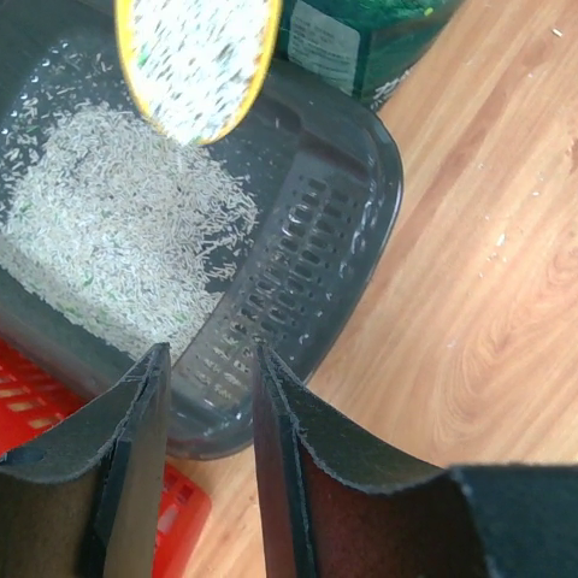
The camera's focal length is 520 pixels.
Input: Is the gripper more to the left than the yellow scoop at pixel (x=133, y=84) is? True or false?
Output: False
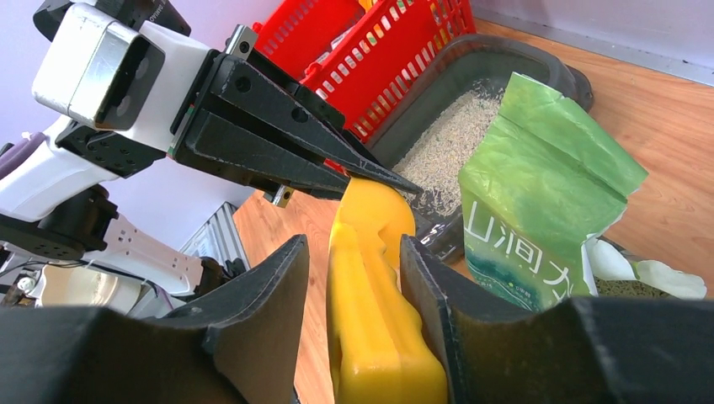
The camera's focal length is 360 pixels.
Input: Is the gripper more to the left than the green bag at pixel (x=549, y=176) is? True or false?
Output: True
